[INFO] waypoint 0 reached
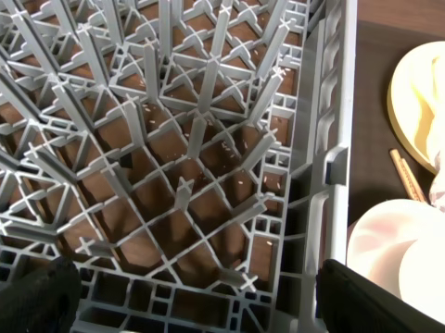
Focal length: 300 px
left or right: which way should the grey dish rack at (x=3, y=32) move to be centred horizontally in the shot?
right
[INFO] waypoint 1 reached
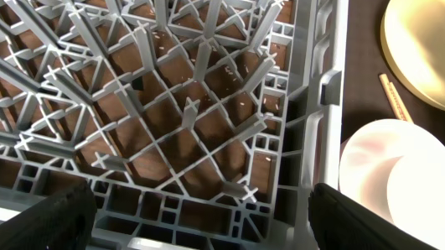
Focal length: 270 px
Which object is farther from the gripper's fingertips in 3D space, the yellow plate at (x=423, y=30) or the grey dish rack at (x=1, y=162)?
the yellow plate
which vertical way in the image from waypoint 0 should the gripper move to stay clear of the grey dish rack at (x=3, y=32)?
down
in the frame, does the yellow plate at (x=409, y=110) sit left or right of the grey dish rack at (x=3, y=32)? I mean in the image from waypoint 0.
right
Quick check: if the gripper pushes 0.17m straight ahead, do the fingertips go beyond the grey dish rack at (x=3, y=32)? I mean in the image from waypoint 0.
no
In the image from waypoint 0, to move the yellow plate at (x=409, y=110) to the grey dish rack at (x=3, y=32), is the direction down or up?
up
